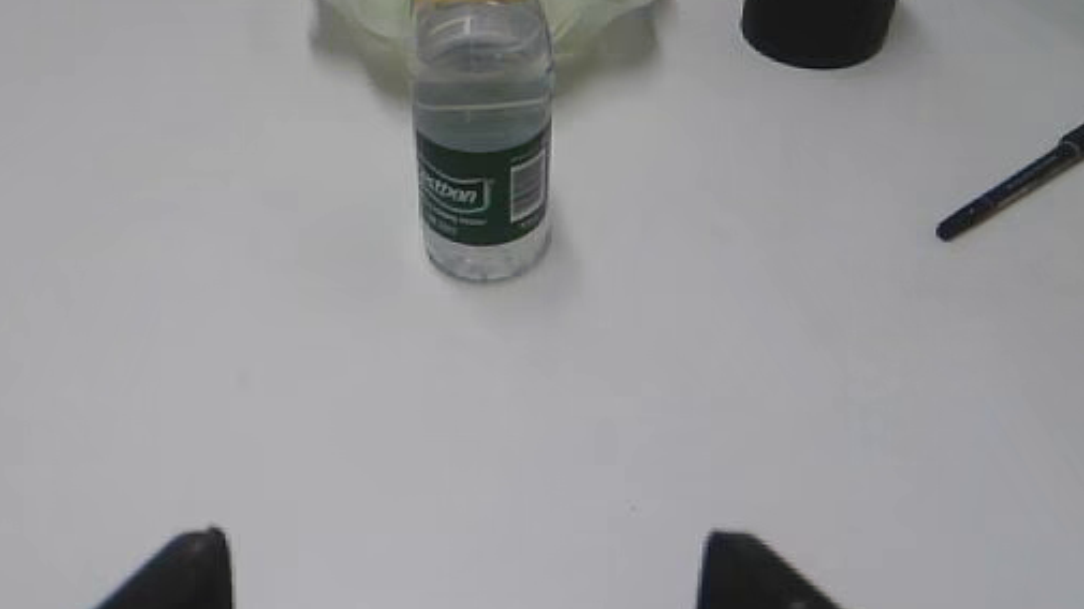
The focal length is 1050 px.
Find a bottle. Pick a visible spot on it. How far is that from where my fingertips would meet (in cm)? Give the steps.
Where the fingertips would meet: at (455, 605), depth ≈ 12.0 cm
Bottle: at (486, 78), depth ≈ 40.1 cm
Forward = object depth − fingertip depth = 40.1 − 12.0 = 28.1 cm
Right of the fingertips ≈ 1.7 cm
Down from the fingertips ≈ -12.6 cm
Distance = √(forward² + right² + down²) = √(28.1² + 1.7² + (-12.6)²) = 30.8 cm
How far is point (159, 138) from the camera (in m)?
0.56
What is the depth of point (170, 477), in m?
0.42
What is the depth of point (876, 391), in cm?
43.1
